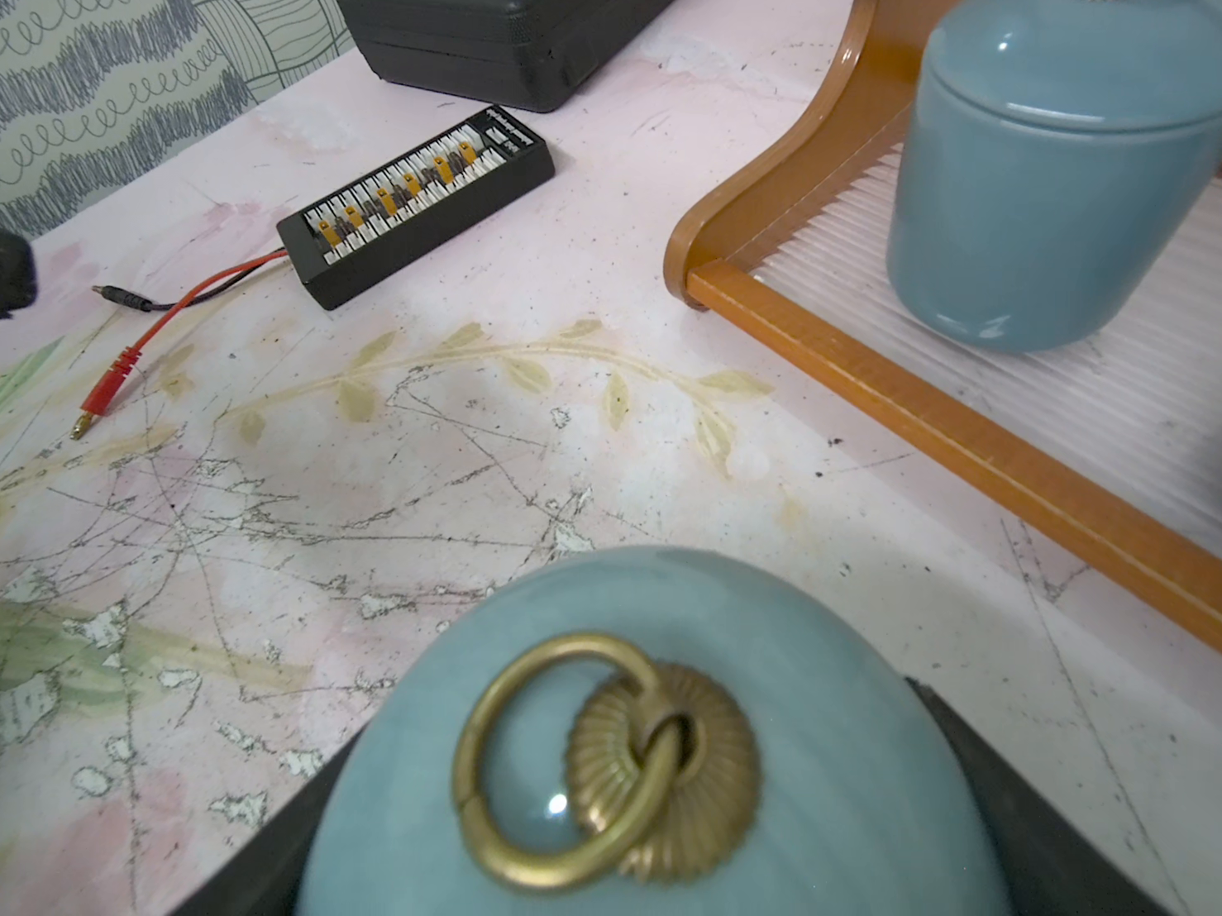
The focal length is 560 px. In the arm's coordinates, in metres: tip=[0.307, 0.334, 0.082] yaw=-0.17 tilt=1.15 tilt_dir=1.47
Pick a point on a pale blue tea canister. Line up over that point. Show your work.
Pale blue tea canister: at (650, 741)
Where the gripper would land: (653, 726)
Offset right in the image ≈ 0.006 m
Offset up in the image ≈ -0.009 m
Image right, in the arm's axes = (cos(yaw), sin(yaw)) = (cos(-0.17), sin(-0.17)) = (0.986, -0.169)
Image up, in the arm's axes = (-sin(yaw), cos(yaw)) = (0.169, 0.986)
Move = offset right × image right + offset up × image up = 0.006 × (0.986, -0.169) + (-0.009) × (0.169, 0.986) = (0.004, -0.010) m
Goal = tip + move = (0.307, 0.334) + (0.004, -0.010) = (0.311, 0.324) m
Length of the move = √(0.004² + (-0.010)²) = 0.011 m
Lined up to begin with (within 0.02 m)? 0.011 < 0.02, so yes
